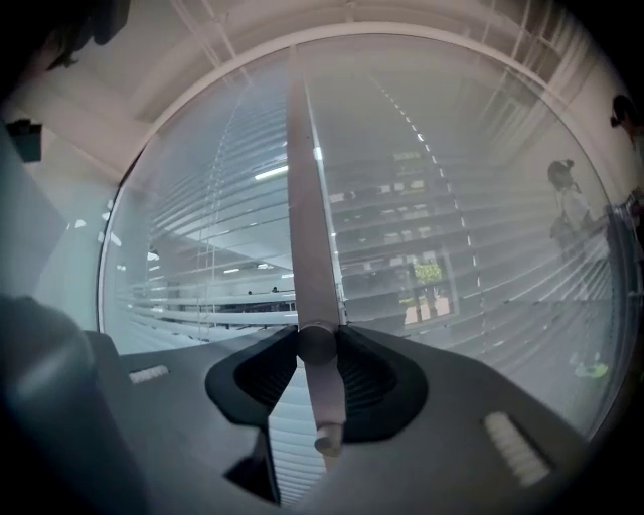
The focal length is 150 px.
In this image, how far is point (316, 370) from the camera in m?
0.104

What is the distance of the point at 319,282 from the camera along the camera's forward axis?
0.395 feet

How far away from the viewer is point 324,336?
0.345 ft

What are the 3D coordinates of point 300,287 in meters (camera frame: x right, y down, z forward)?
(-0.014, 0.029, 0.121)

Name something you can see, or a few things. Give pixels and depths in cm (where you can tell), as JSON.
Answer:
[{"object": "small round grey knob", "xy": [315, 344], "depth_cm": 10.5}, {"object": "slats", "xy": [452, 252]}, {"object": "person", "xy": [566, 196]}]

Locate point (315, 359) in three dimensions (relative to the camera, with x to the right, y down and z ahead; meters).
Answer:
(-0.002, 0.083, 0.103)

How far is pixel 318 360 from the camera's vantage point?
0.338 ft

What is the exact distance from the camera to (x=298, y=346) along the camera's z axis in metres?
0.106

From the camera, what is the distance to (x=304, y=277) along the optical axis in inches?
4.80

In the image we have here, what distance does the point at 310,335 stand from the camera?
0.106 m

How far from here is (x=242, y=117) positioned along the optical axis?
25.6 cm
